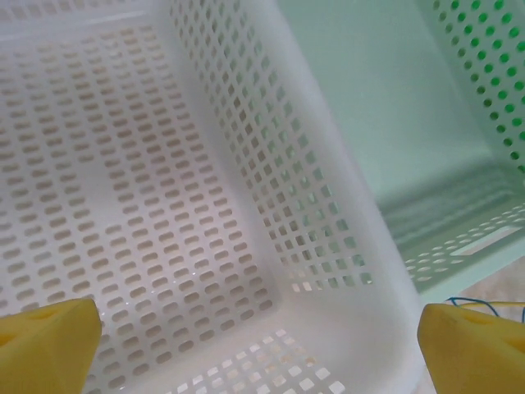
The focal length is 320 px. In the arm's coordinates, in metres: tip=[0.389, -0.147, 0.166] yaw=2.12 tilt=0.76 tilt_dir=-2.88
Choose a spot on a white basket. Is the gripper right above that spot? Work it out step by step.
White basket: pixel (184, 190)
Where the gripper would land: (203, 298)
Error right in the picture ≈ -0.019 m
Error up in the picture ≈ 0.081 m
Picture right, in the arm's axes = (cos(yaw), sin(yaw)) = (cos(2.12), sin(2.12)) = (-0.522, 0.853)
Picture up, in the arm's axes = (-sin(yaw), cos(yaw)) = (-0.853, -0.522)
Move = error right × picture right + error up × picture up = -0.019 × (-0.522, 0.853) + 0.081 × (-0.853, -0.522) = (-0.059, -0.058) m
Target = tip + move = (0.389, -0.147) + (-0.059, -0.058) = (0.330, -0.205) m
Distance to move = √((-0.059)² + (-0.058)²) = 0.083 m
Lined up (within 0.02 m)? 0.083 ≥ 0.02, so no
